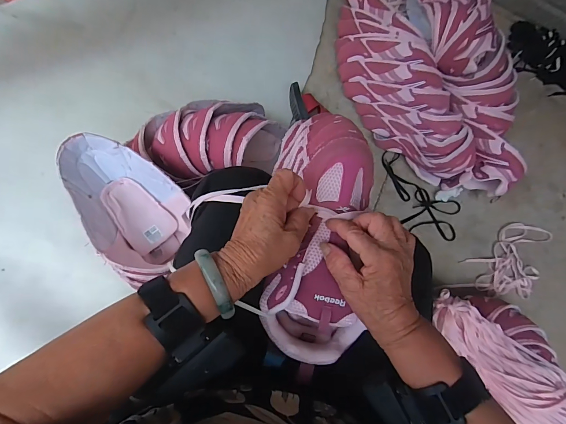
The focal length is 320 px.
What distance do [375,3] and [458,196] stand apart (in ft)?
1.69

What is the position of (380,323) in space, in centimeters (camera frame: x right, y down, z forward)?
(8.8, 10.1, 29.0)

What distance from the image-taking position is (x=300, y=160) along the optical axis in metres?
0.43

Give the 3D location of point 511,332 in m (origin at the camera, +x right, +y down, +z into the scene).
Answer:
(0.490, 0.258, 0.684)

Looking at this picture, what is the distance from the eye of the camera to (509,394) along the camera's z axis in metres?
0.62

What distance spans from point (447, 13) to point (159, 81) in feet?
2.17

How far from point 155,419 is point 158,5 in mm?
785

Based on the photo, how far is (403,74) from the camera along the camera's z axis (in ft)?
2.32

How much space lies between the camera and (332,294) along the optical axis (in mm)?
332

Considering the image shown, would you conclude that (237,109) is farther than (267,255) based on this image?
Yes

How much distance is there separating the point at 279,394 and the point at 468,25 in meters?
0.76

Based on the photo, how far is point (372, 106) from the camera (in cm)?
78.0

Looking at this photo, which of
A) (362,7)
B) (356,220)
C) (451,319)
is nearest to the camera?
(356,220)

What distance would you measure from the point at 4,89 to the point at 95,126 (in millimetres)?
180

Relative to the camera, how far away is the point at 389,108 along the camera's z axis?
0.76 m

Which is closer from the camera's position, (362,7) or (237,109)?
(237,109)

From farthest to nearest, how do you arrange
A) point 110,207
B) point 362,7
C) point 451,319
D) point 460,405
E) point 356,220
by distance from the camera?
point 362,7 → point 451,319 → point 110,207 → point 356,220 → point 460,405

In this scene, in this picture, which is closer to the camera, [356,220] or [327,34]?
[356,220]

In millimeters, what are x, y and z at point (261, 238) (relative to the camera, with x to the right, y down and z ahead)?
(-19, 24, 288)

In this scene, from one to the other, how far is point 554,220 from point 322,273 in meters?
0.88

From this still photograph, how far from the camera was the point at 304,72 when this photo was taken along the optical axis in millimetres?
828

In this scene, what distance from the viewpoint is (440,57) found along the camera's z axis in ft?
2.37

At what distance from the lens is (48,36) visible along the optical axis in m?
0.65
